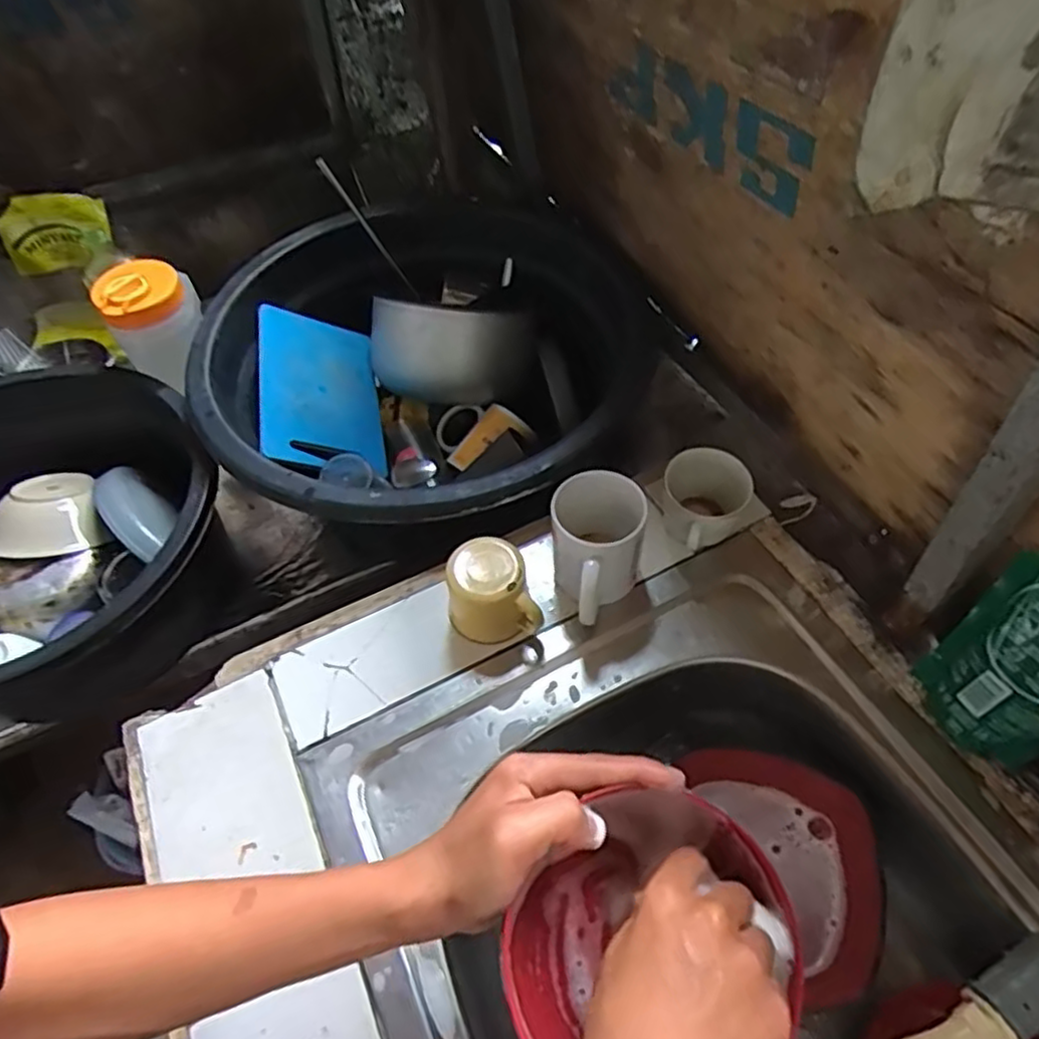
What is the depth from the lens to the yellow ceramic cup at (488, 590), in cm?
60.6
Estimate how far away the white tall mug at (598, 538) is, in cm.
60.5
